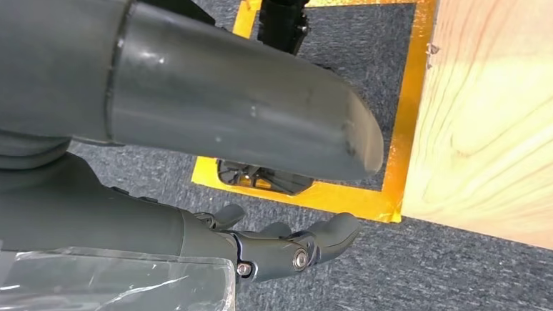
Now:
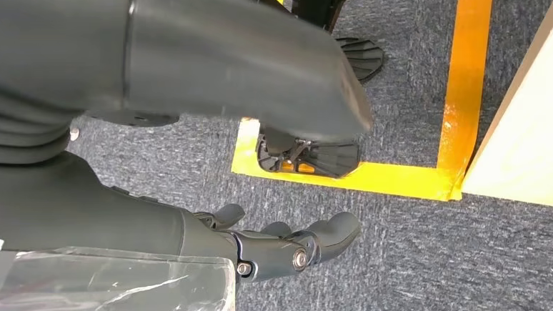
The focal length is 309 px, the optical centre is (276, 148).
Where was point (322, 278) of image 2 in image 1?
[271, 290]
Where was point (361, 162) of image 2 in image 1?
[314, 181]
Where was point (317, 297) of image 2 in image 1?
[265, 309]
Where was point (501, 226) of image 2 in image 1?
[432, 248]
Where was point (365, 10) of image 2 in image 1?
[329, 38]
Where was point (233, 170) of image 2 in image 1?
[193, 180]
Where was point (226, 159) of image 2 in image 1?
[187, 168]
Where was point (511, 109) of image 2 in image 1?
[411, 161]
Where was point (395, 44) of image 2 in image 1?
[353, 73]
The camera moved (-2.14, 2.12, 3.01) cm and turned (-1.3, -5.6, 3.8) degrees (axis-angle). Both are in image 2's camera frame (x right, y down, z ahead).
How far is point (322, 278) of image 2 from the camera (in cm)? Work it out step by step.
In image 1: (271, 290)
Lens distortion: small
Corrected for the turn = (271, 290) rotated by (1.3, 5.6, -3.8) degrees = (310, 281)
Disparity in x = 310 − 322 = -12 px
Pixels from centre = 310 − 276 = 34 px
Depth = (focal length × move right − pixels from centre × move ahead) / disparity = (309 × (-2.14) − 34 × 3.01) / (-12) = (-661.26 − 102.34) / (-12) = -763.6 / (-12) = 63.6 cm
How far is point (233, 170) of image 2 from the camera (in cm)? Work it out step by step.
In image 1: (193, 180)
Lens distortion: small
Corrected for the turn = (193, 180) rotated by (1.3, 5.6, -3.8) degrees = (227, 177)
Disparity in y = 177 − 170 = 7 px, too small to triangulate
Depth by eye ≈ 80.6 cm
